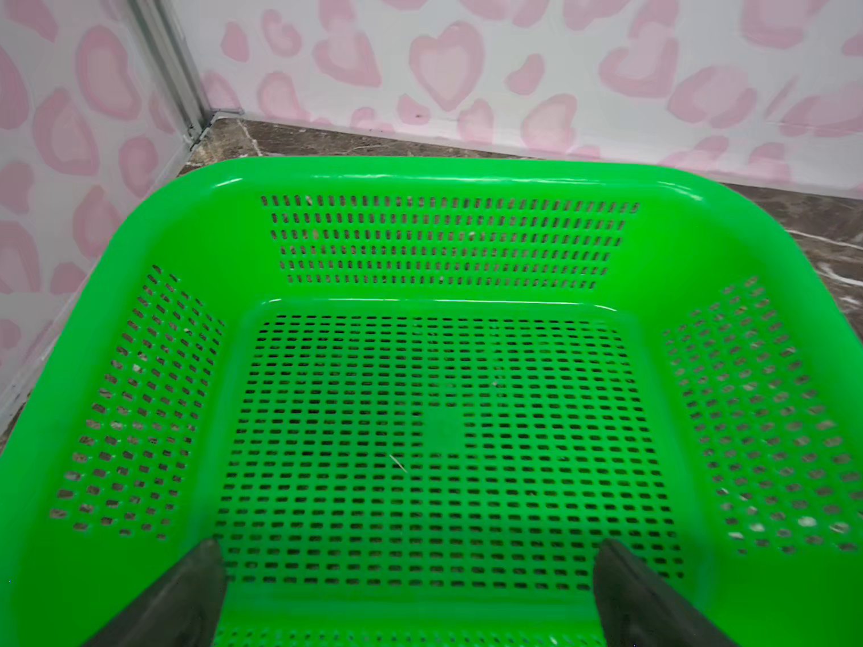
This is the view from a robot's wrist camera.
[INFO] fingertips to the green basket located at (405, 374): 18.2 cm
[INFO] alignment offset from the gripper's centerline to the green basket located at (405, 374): 0.4 cm right and 5.5 cm down
